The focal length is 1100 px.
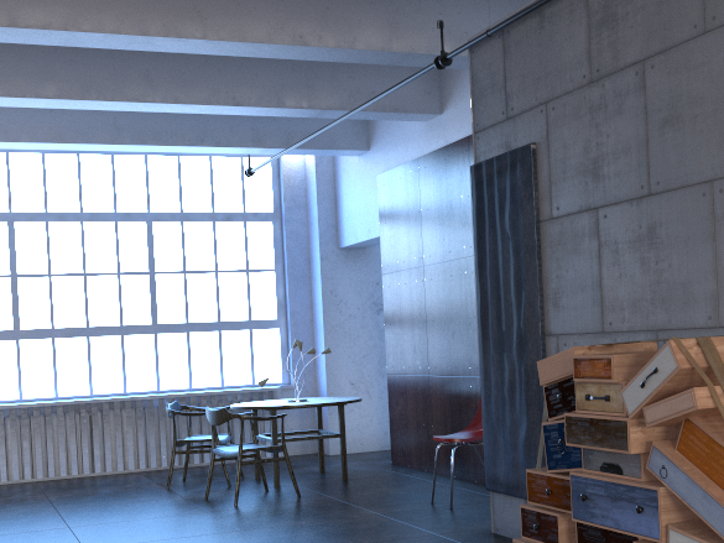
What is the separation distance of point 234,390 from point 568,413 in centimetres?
848

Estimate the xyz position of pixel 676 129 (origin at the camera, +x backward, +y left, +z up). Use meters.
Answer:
(-5.39, -1.55, 0.70)

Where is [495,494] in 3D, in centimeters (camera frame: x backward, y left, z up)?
(-730, -90, -151)

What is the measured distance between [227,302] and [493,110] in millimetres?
6788

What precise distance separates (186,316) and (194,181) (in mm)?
1619

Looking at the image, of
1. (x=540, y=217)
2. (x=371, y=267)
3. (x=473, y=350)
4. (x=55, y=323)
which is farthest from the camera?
(x=371, y=267)

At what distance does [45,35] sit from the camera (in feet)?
24.5

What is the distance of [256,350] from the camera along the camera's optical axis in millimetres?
13466

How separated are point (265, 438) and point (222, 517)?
2012 mm

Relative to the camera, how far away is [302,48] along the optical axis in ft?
26.3

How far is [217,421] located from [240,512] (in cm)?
97

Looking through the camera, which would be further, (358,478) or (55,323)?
(55,323)

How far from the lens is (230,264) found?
13.4m

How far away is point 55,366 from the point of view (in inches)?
498

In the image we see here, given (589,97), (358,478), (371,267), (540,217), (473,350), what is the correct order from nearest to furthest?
(589,97), (540,217), (473,350), (358,478), (371,267)

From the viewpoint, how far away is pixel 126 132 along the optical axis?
11.4 metres

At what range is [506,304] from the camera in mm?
7021

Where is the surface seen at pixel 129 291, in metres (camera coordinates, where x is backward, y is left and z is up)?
(-13.00, 2.71, -0.24)

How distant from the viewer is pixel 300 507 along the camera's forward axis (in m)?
9.02

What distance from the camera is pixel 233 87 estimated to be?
981cm

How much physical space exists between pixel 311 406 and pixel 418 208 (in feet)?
7.43

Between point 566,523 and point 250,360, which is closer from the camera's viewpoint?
point 566,523

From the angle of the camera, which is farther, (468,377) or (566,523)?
(468,377)
